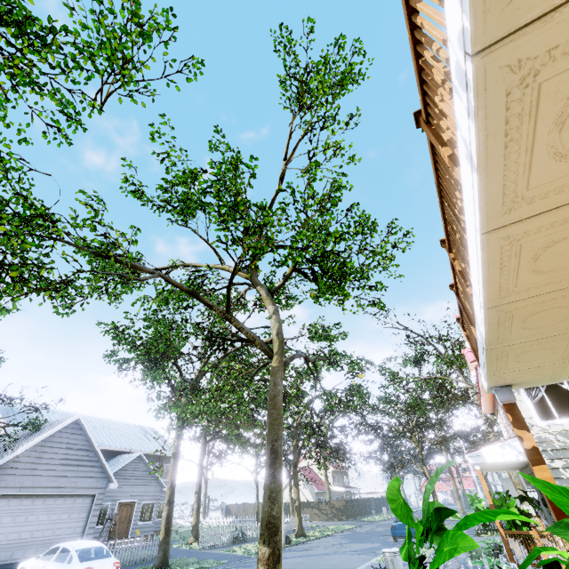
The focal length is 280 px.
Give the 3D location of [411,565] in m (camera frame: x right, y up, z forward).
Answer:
(1.00, -2.22, 2.24)

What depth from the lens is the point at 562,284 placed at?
2137mm

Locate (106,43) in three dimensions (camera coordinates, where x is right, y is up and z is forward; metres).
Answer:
(-3.53, 4.78, 5.63)

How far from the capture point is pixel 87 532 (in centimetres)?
1515

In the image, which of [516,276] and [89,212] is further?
[89,212]

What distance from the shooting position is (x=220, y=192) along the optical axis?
23.2 feet

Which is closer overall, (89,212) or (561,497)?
(561,497)

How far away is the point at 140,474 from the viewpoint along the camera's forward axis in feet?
76.2

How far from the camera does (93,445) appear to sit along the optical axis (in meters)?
16.5

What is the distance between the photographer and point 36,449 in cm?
1448

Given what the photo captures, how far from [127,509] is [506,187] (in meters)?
29.8

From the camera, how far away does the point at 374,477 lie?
2443 inches

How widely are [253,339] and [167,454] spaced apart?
1053 inches

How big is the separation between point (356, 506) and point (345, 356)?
39875 millimetres

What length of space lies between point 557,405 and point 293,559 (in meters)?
15.0

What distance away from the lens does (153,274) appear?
8922 mm

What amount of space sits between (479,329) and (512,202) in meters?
1.84

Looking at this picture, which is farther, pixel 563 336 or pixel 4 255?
pixel 4 255

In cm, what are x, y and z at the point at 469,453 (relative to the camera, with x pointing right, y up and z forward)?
(675, -617, 1037)

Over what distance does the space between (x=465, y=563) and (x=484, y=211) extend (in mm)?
17751

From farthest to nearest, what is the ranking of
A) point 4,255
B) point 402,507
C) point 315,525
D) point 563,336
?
point 315,525 → point 4,255 → point 563,336 → point 402,507

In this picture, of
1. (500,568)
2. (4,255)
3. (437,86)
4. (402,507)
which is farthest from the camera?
(500,568)

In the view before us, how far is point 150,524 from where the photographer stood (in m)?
22.7
